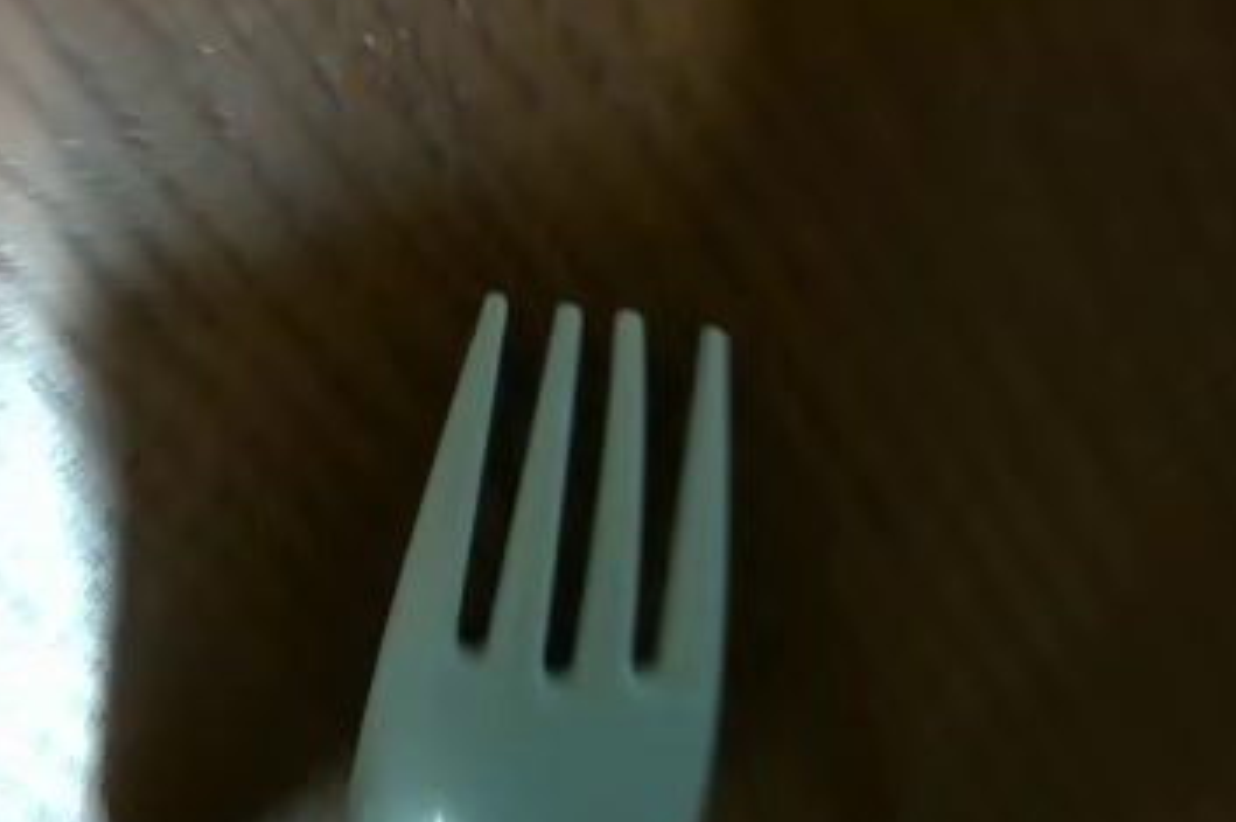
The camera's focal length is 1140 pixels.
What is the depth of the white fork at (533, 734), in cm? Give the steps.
Actual size ≈ 2.5 cm
Edge pixels: (369, 706), (710, 766)
Size in pixels = √((710 − 369)² + (766 − 706)²) = 346 px
Distance from the camera = focal length × actual size ÷ size in pixels = 1140 × 2.5 ÷ 346 = 8.2 cm
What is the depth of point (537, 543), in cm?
8.0
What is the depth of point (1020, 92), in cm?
7.5
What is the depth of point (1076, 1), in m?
0.073
